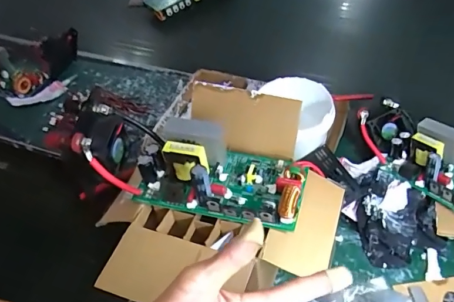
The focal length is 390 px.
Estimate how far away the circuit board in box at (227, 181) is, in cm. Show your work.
Edges: (125, 118), (294, 228)
Physical span ≈ 23.1 cm
Span in the image = sqrt((294 - 125)^2 + (228 - 118)^2) = 202 px
Depth = focal length * physical span / span in the image = 390 * 23.1 / 202 = 44.6 cm
